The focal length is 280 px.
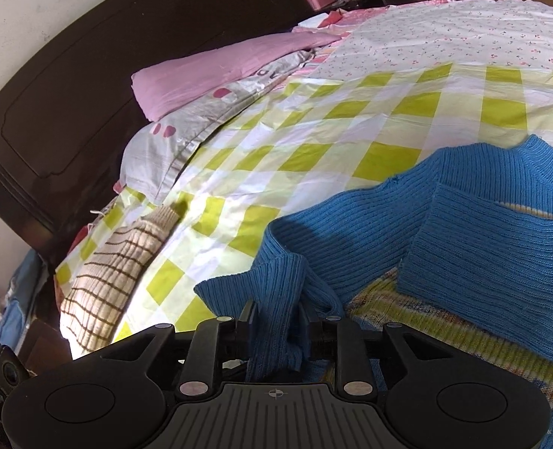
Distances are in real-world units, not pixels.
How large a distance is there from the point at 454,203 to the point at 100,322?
0.451 m

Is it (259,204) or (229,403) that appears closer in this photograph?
(229,403)

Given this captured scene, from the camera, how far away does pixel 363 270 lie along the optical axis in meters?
0.190

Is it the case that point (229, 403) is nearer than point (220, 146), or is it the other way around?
point (229, 403)

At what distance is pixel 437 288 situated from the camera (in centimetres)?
14.7

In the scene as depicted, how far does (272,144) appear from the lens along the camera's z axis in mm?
423

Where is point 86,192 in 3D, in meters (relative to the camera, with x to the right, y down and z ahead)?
(-0.614, -0.112, 0.750)

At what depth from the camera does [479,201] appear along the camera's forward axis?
0.158 metres

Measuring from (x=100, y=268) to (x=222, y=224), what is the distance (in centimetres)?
22.9

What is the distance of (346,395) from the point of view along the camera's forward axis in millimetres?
52

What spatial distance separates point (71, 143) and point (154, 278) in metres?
0.666

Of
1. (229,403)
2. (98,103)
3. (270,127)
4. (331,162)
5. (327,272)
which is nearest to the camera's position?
(229,403)

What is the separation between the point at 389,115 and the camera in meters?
0.306

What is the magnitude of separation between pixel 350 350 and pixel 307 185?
236 millimetres

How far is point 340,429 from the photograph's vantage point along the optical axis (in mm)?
42

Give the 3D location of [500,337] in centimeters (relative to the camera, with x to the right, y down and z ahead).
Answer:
(13.1, 6.4, 11.3)

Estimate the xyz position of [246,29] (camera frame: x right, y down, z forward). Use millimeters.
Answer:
(-123, -815, 956)

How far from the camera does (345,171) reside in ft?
0.905

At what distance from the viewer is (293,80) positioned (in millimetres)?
589

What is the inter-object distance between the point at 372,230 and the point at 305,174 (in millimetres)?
130

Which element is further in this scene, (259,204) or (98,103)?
(98,103)

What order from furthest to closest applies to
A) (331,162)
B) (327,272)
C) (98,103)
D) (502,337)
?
(98,103), (331,162), (327,272), (502,337)

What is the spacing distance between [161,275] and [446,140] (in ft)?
1.295
